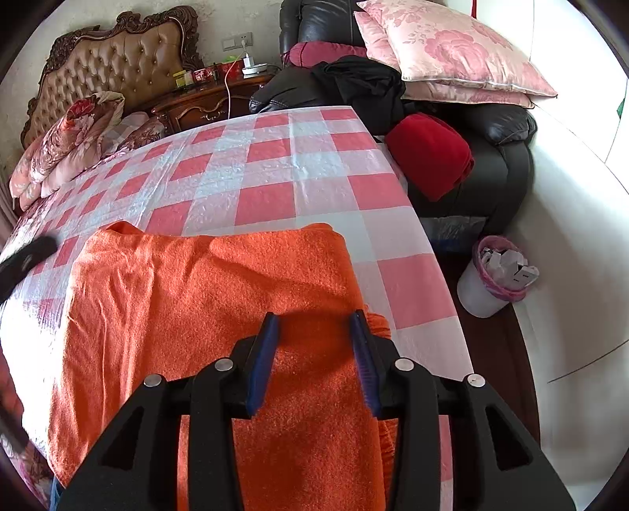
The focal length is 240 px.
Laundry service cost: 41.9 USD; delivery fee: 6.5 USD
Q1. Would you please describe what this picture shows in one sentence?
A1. A pair of black gripper jaws reaches over a folded orange cloth on a surface with a pink and white checked cover, with a carved tufted headboard, a black leather seat with cushions and a small waste bin in the background.

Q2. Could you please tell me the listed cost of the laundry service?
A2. 41.9 USD

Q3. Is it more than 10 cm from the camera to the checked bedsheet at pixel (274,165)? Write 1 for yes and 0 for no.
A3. 1

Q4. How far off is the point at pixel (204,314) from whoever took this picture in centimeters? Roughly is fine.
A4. 13

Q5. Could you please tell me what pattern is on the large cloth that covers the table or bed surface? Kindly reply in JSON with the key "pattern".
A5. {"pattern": "checked"}

